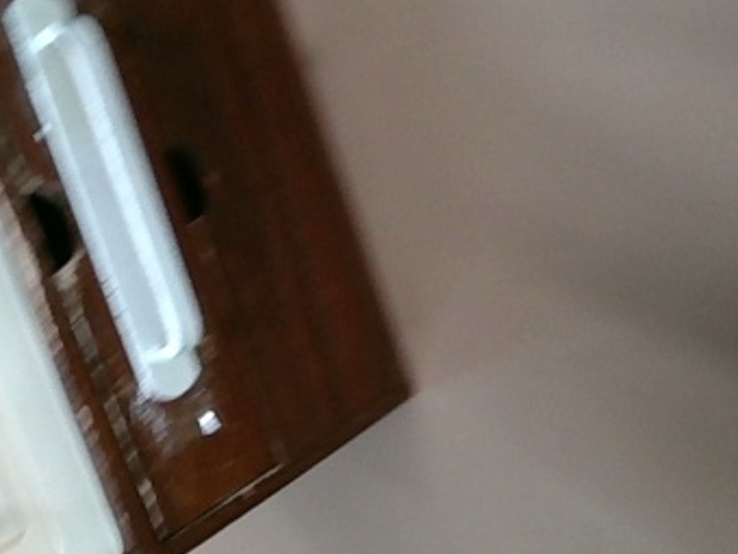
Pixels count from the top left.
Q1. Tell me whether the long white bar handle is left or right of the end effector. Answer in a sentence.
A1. Relative to my fingers, the long white bar handle is on my left.

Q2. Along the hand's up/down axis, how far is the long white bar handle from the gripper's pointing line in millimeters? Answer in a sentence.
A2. From the hand camera's perspective, the long white bar handle is offset from the gripper centerline by 31 mm up.

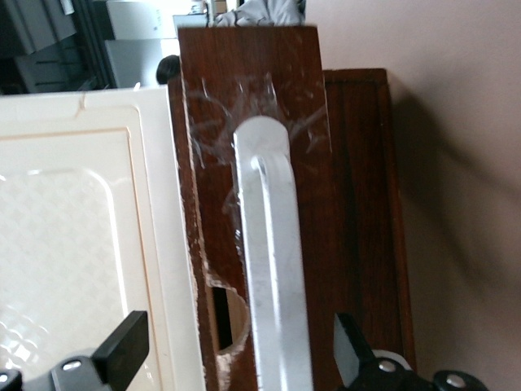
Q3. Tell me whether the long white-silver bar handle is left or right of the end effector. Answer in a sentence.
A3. Relative to my fingers, the long white-silver bar handle is on my right.

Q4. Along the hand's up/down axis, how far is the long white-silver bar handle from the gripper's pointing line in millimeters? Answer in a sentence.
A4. From the hand camera's perspective, the long white-silver bar handle is offset from the gripper centerline by 29 mm up.

